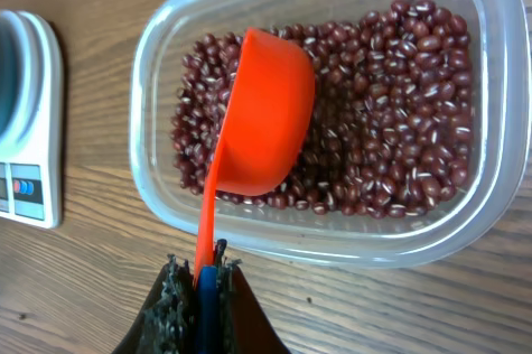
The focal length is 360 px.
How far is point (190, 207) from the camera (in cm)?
17.6
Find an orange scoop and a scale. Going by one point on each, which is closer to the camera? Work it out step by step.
Orange scoop: at (267, 119), depth ≈ 13.2 cm
Scale: at (20, 158), depth ≈ 36.7 cm
Depths: 13.2 < 36.7
Answer: orange scoop
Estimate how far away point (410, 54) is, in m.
0.149
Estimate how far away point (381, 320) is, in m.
0.182
